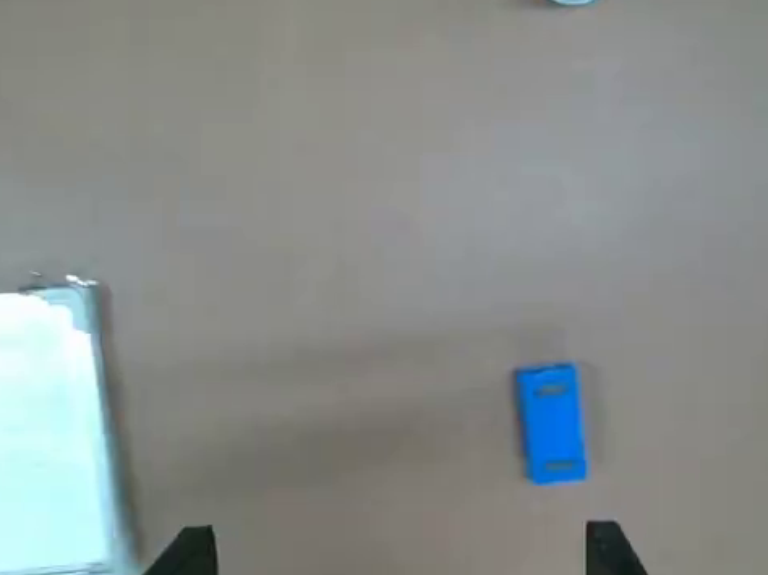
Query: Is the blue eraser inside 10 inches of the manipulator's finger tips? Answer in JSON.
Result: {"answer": false}
